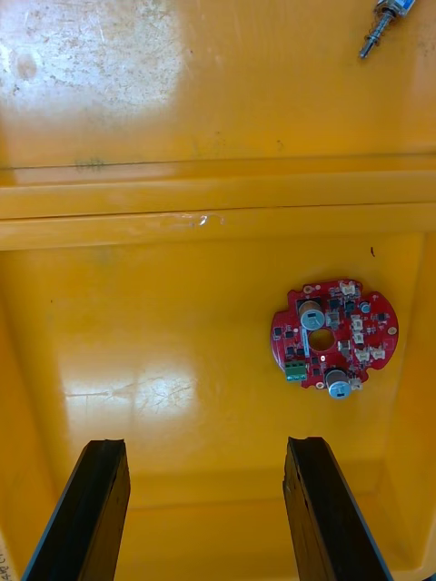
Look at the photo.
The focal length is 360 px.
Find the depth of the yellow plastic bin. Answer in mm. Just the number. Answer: 221
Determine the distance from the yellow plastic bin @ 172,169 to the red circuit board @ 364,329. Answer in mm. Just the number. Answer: 174
